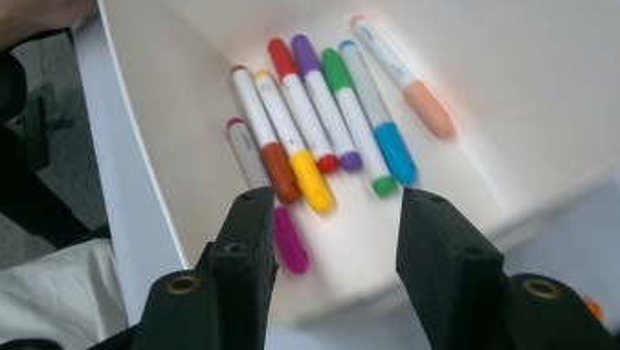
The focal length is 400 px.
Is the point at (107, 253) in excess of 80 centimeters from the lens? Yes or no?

No

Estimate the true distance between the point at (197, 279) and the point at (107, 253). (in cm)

About 38.9 centimeters

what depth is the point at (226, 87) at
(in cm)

About 32.8 centimeters

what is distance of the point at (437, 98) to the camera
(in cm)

About 29.5 centimeters

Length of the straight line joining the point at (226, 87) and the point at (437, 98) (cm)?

About 16.5 centimeters

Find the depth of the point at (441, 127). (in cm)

About 27.8 centimeters

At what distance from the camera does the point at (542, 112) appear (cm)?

About 21.6 centimeters

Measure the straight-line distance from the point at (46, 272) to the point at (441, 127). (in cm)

About 39.3 centimeters

